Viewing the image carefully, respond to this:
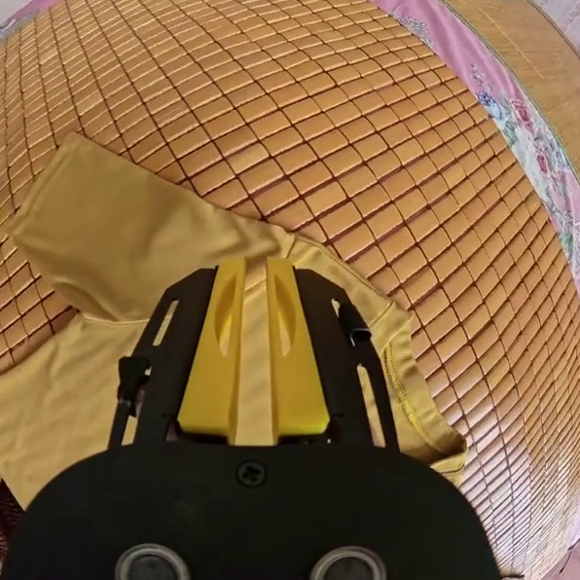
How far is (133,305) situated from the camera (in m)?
0.27

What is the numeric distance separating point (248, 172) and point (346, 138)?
137 mm

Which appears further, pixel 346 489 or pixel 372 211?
pixel 372 211

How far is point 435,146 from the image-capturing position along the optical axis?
0.33m

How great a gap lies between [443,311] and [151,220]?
0.37 metres

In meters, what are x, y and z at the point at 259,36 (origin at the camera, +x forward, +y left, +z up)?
(0.314, 0.035, 0.396)

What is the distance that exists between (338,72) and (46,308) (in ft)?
1.70

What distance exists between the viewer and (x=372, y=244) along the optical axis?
31.1cm

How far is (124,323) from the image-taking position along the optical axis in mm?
270

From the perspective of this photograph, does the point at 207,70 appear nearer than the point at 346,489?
No

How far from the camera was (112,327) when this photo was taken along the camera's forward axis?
268mm

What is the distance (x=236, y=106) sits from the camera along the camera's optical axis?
300mm

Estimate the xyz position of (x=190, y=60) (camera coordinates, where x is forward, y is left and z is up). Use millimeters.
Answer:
(297, 139, 338)

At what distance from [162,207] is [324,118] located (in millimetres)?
236

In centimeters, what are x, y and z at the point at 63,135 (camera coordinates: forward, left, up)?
(27.0, 32.8, 22.3)

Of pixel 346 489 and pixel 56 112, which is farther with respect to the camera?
pixel 56 112

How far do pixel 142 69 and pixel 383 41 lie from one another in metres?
0.41

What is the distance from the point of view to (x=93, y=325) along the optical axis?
26.4 cm

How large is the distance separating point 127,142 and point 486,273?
1.685 ft

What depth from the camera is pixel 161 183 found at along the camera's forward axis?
282mm

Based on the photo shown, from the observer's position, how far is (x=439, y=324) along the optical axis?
1.043ft
